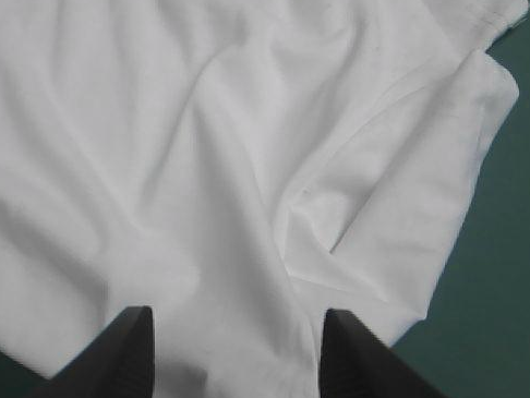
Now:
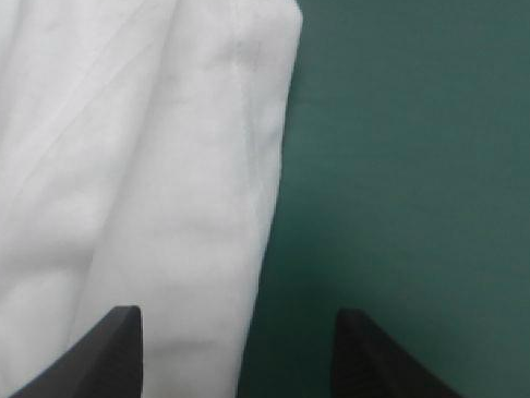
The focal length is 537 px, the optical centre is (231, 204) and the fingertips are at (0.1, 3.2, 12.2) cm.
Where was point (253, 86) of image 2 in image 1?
[485, 122]
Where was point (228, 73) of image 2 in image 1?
[478, 110]
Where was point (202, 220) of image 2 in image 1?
[444, 183]
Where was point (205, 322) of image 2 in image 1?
[433, 238]
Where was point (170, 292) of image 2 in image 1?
[418, 216]
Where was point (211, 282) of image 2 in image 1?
[442, 216]
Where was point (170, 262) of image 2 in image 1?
[422, 199]
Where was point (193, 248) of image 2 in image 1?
[436, 195]
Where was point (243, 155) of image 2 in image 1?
[470, 157]
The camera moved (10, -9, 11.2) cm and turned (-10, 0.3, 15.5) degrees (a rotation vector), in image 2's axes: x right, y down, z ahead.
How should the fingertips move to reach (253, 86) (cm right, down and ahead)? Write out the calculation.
Same point in image 1: (485, 122)
Lens distortion: small
With the camera's turn undone = (485, 122) rotated by (10, -0.3, -15.5) degrees = (450, -46)
Shift in x = 450 - 253 = 197 px
Pixels from centre = 450 - 231 = 219 px
Depth = (focal length * move right - pixels from centre * move ahead) / shift = (537 * 10 - 219 * 11.2) / 197 = (5370 - 2452.8) / 197 = 2917.2 / 197 = 14.8 cm
Right of the camera = (x - centre x) * depth / focal length = (253 - 231) * 14.8 / 537 = 0.6 cm
Down from the camera = (y - centre y) * depth / focal length = (86 - 204) * 14.8 / 537 = -3.3 cm
From the fingertips = (right, down, depth) - fingertips = (0.6, -3.3, 14.8) - (0.1, 3.2, 12.2) = (0.5, -6.5, 2.6) cm
Between the fingers? no
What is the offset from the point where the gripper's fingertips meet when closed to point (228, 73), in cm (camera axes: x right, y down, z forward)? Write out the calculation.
Same point in image 1: (478, 110)
Lens distortion: small
With the camera's turn undone = (478, 110) rotated by (10, -0.3, -15.5) degrees = (440, -57)
Shift in x = 440 - 228 = 212 px
Pixels from centre = 440 - 231 = 209 px
Depth = (focal length * move right - pixels from centre * move ahead) / shift = (537 * 10 - 209 * 11.2) / 212 = (5370 - 2340.8) / 212 = 3029.2 / 212 = 14.3 cm
Right of the camera = (x - centre x) * depth / focal length = (228 - 231) * 14.3 / 537 = -0.1 cm
Down from the camera = (y - centre y) * depth / focal length = (73 - 204) * 14.3 / 537 = -3.5 cm
From the fingertips = (right, down, depth) - fingertips = (-0.1, -3.5, 14.3) - (0.1, 3.2, 12.2) = (-0.2, -6.7, 2.1) cm
Between the fingers? no
